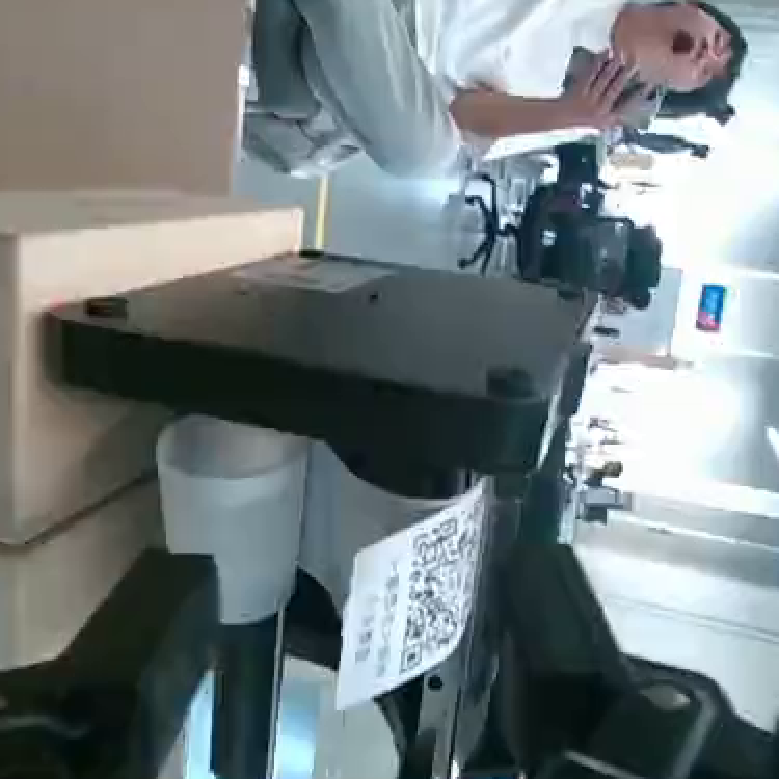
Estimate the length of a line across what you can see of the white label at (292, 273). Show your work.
True size ≈ 6.1 cm
Endpoints: (237, 271), (379, 278)
Apparent size = sqrt((379 - 237)^2 + (278 - 271)^2) = 142 px
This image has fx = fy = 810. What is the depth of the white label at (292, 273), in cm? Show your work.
Depth = focal length * true size / apparent size = 810 * 6.1 / 142 = 34.8 cm
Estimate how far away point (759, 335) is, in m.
6.294
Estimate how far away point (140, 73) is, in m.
0.420
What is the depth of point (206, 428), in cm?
25.2
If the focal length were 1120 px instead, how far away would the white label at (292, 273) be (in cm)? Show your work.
Depth = focal length * true size / apparent size = 1120 * 6.1 / 142 = 48.1 cm
